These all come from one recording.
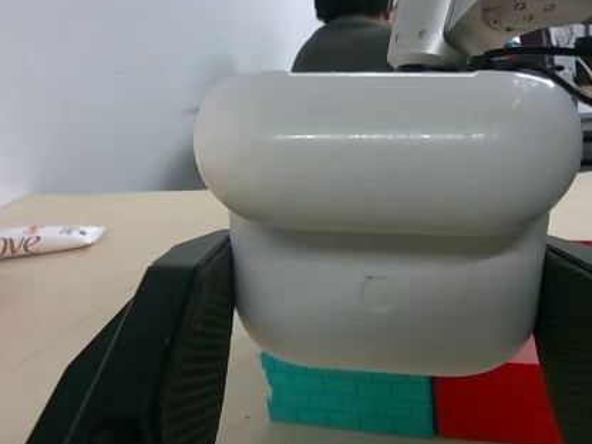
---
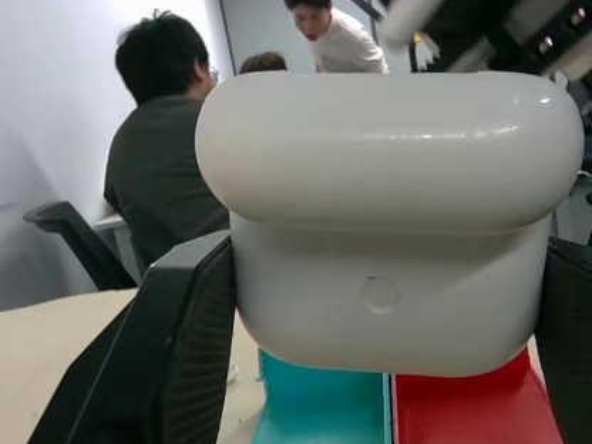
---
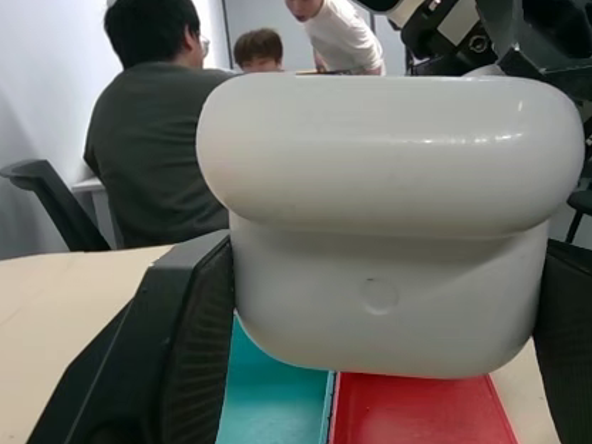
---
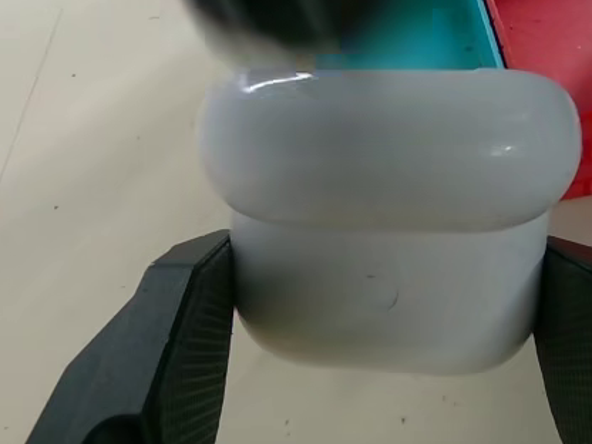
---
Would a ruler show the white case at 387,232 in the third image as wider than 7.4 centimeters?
No.
